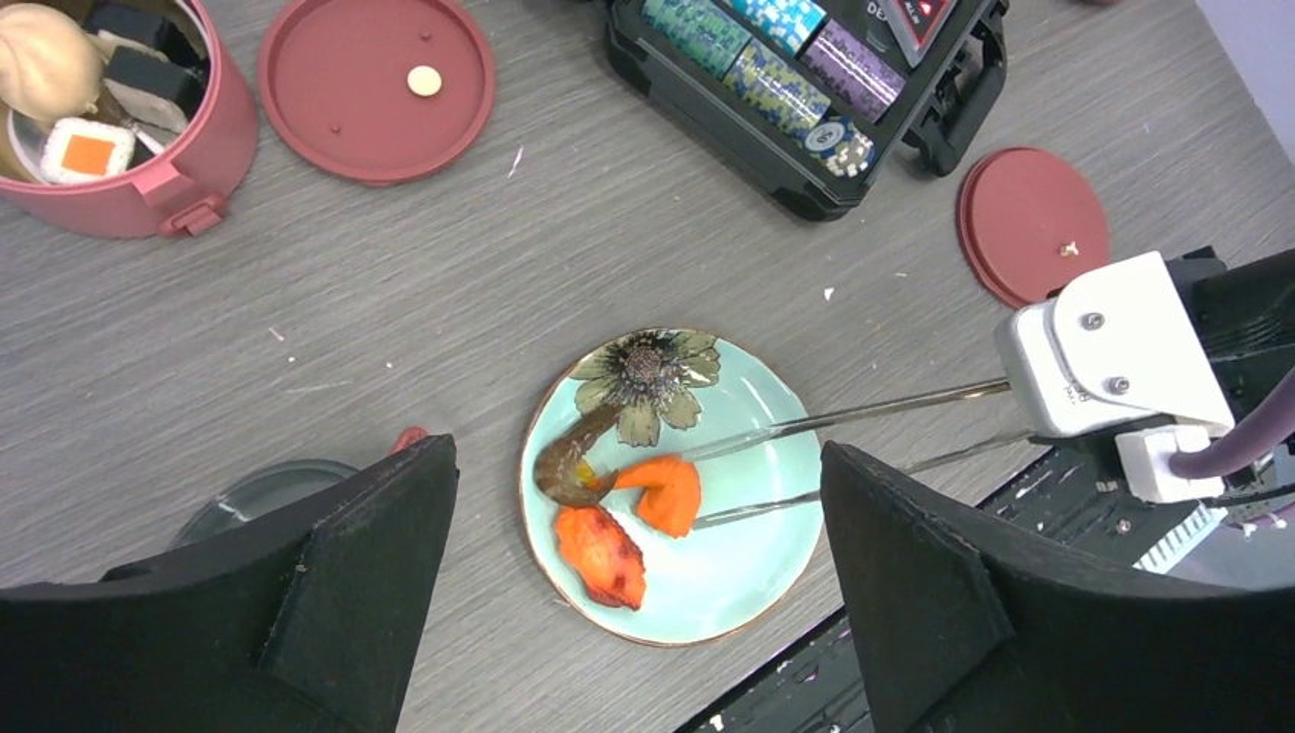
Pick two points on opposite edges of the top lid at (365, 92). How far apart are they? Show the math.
True size ~ 14.2 cm
Edge pixels: (261, 92), (494, 92)
Size in pixels = 494 - 261 = 233 px
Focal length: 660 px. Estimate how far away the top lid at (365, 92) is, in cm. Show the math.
Depth = focal length * true size / size in pixels = 660 * 14.2 / 233 = 40.2 cm
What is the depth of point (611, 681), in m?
0.408
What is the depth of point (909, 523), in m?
0.099
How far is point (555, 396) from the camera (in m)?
0.405
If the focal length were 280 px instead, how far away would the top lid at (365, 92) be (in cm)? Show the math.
Depth = focal length * true size / size in pixels = 280 * 14.2 / 233 = 17.1 cm
